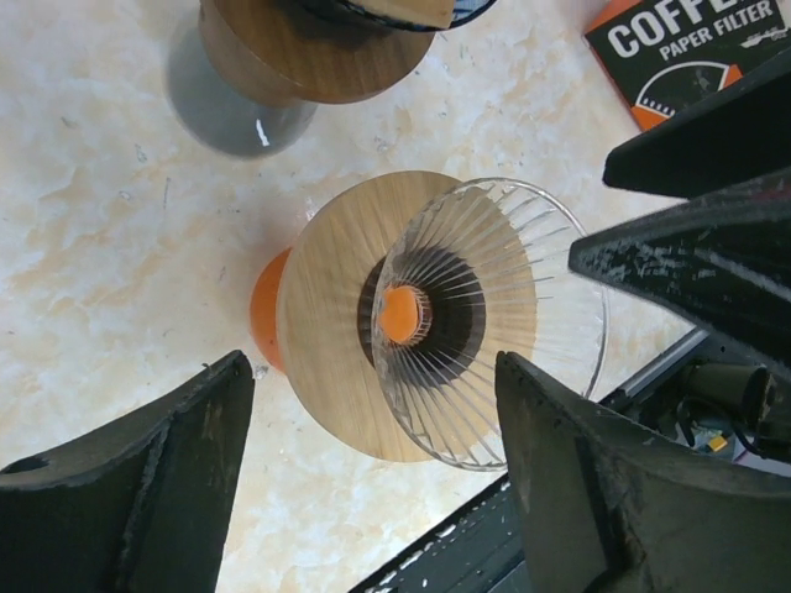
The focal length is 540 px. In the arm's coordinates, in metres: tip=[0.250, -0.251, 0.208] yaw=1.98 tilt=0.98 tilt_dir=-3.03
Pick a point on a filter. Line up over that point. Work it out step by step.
Filter: pixel (482, 295)
Spot straight below the gripper: (314, 355)
Gap right in the picture: about 0.076 m
Gap up in the picture: about 0.024 m
Picture right, in the arm's axes = (cos(yaw), sin(yaw)) = (cos(1.98), sin(1.98)) = (-0.398, 0.917)
Picture up, in the arm's axes = (-sin(yaw), cos(yaw)) = (-0.917, -0.398)
Move = gap right * picture right + gap up * picture up = 0.076 * (-0.398, 0.917) + 0.024 * (-0.917, -0.398) = (-0.052, 0.060) m
Target = tip + move = (0.250, -0.251) + (-0.052, 0.060) = (0.198, -0.191) m
Length of the move = sqrt((-0.052)^2 + 0.060^2) = 0.079 m
Lined up before the move (within 0.02 m)? 0.079 >= 0.02, so no
